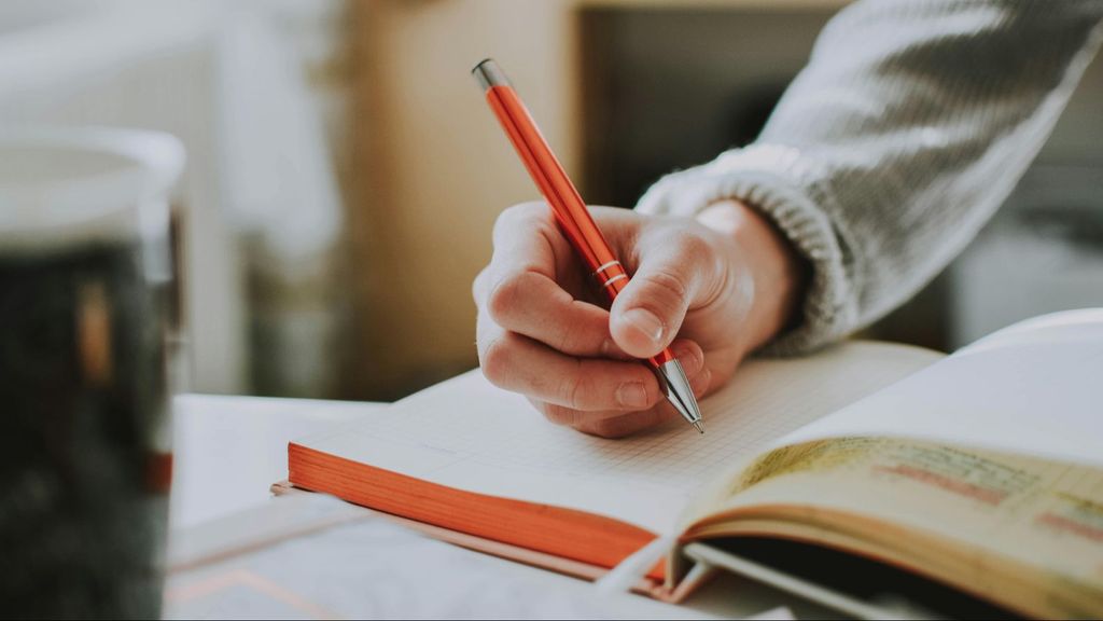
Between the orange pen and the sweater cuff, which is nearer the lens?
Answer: The orange pen
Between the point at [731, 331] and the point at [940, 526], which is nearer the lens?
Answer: The point at [940, 526]
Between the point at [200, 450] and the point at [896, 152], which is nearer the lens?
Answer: The point at [200, 450]
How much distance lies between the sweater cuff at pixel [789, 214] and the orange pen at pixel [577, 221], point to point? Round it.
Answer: 11cm
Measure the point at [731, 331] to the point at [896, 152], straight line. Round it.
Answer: 13cm
